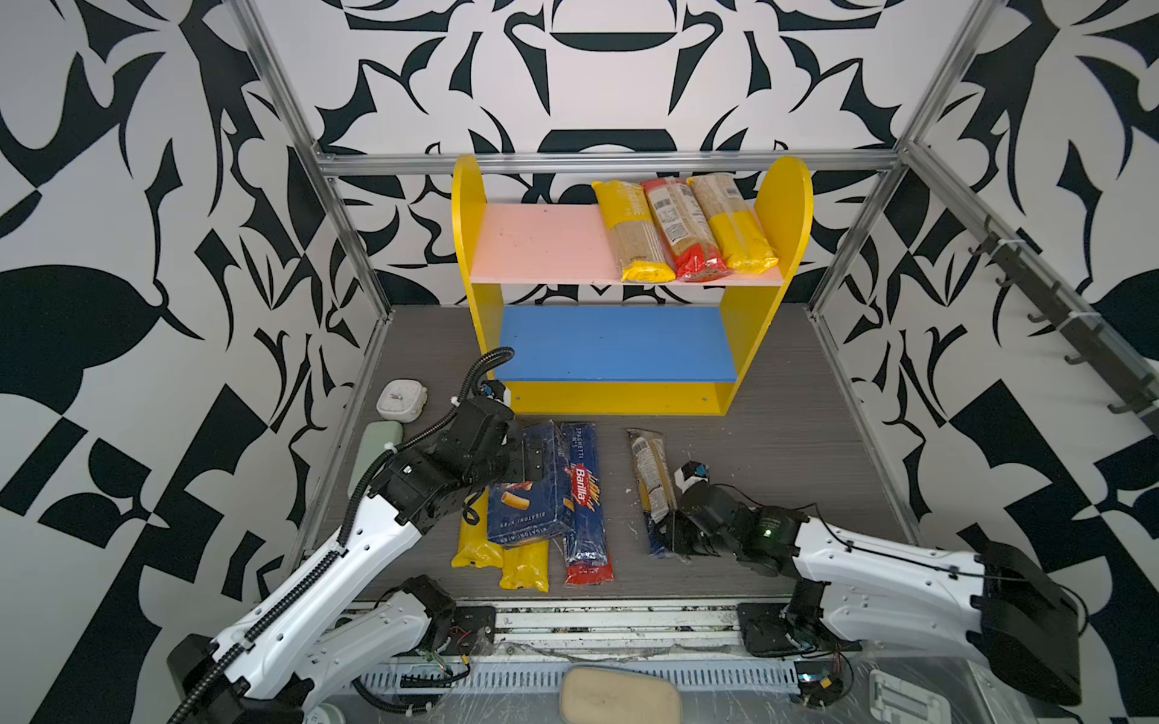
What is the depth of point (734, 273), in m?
0.692
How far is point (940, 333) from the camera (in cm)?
85.6
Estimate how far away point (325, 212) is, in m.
1.017
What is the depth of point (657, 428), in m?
1.007
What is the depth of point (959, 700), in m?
0.702
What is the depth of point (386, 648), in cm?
58.3
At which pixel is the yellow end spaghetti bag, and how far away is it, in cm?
(744, 242), 71.9 cm
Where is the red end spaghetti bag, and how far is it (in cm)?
(686, 230), 72.9 cm
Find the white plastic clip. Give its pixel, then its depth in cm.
(893, 700), 67.7 cm
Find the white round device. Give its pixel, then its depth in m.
(399, 400), 1.001 m
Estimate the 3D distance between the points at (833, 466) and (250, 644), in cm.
97.8
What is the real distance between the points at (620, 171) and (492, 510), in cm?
72.6
